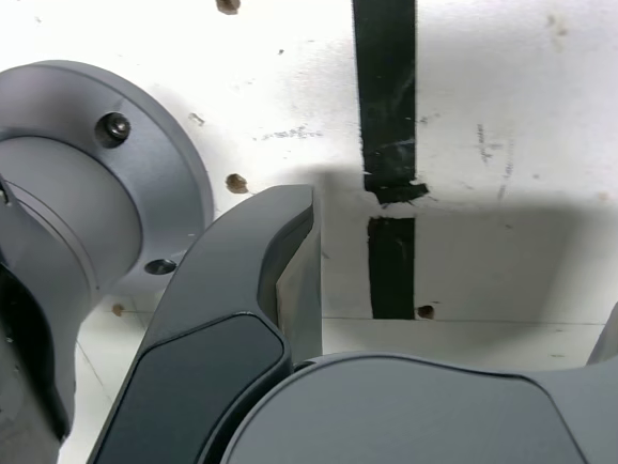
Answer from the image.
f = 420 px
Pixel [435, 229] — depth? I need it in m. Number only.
0.164

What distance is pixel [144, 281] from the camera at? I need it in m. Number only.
0.190

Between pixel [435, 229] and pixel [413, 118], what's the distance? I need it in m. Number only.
0.045

